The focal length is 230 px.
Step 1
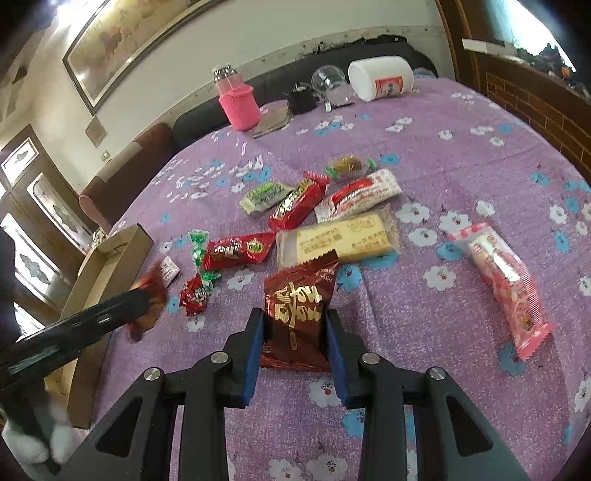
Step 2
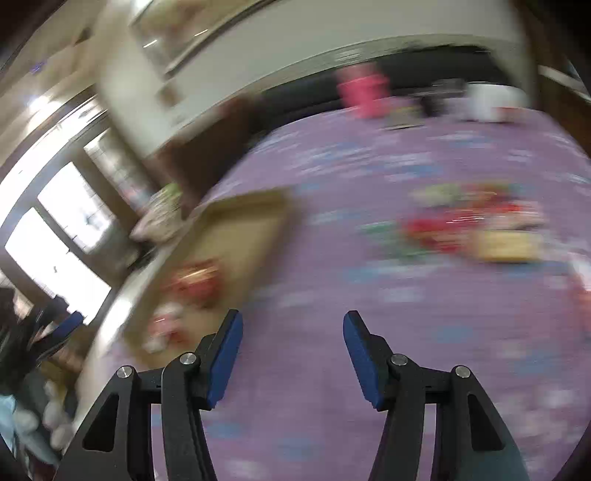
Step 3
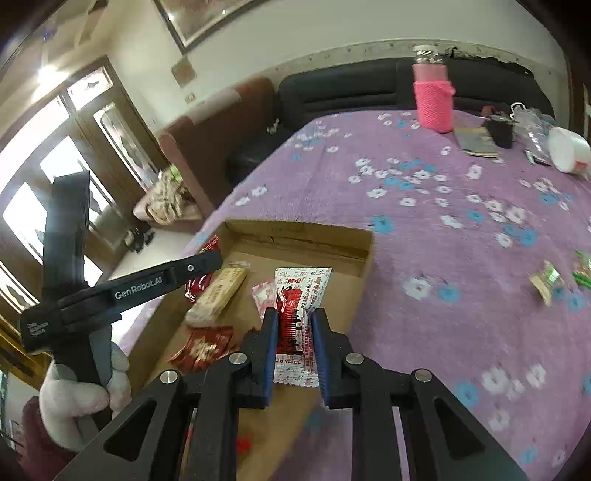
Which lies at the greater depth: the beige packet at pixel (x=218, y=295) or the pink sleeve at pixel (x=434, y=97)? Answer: pink sleeve
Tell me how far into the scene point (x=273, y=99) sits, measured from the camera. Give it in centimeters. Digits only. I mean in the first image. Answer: 116.4
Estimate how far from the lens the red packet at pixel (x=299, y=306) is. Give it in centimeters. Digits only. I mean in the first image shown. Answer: 11.4
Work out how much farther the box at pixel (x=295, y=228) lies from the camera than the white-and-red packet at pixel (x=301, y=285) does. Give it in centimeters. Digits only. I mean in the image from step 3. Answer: 11.4
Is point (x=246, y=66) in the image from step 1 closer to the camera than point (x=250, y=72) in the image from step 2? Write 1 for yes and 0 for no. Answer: 1
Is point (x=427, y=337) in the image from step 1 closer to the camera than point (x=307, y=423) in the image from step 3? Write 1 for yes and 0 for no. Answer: 1
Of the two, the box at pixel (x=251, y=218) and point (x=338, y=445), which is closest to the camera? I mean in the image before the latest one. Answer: point (x=338, y=445)
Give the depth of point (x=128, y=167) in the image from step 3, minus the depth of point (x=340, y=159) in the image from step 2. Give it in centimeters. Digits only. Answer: 185.6
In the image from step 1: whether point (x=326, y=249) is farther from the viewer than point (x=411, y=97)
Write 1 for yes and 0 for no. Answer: 0
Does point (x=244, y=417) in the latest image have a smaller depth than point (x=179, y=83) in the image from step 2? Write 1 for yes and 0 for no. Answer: 1
